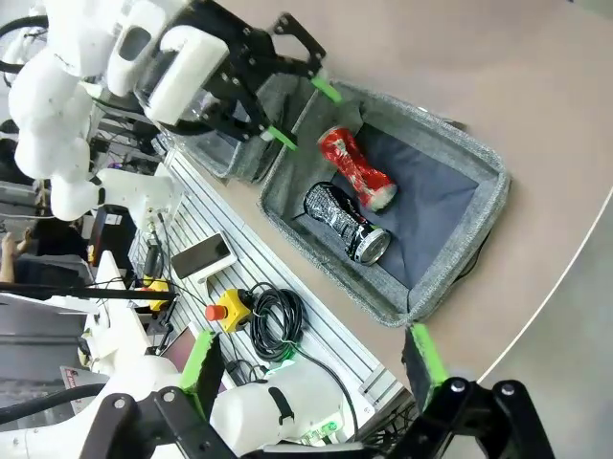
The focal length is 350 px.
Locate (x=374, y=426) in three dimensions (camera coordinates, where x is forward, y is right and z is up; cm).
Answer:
(60.9, 13.5, -37.5)

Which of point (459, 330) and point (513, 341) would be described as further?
point (459, 330)

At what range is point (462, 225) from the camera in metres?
0.396

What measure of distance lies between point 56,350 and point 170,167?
10.286ft

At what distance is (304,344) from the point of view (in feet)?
2.294

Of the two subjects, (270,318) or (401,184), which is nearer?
(401,184)

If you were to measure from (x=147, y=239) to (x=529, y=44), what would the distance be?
3.822ft

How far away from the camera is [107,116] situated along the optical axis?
211.5cm

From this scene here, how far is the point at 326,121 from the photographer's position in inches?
19.81

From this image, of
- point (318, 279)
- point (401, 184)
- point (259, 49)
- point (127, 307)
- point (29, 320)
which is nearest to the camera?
point (259, 49)

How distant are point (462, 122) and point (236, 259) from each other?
2.040 feet

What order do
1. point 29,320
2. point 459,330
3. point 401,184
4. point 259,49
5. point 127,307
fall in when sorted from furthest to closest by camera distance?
1. point 29,320
2. point 127,307
3. point 401,184
4. point 459,330
5. point 259,49

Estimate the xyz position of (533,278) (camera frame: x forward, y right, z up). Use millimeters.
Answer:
(340, 263, -48)

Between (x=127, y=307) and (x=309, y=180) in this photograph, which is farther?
(x=127, y=307)

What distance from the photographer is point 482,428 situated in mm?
88

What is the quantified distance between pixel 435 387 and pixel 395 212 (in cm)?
37.7

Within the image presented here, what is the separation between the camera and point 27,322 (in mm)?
2615

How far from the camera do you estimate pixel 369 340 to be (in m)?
0.464

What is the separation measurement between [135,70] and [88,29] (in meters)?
0.091

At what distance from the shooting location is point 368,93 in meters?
0.415

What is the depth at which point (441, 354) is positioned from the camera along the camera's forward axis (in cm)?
40.2

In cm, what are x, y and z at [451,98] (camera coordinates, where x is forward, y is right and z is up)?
(42.3, 19.9, 19.2)

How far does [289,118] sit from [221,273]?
0.472m
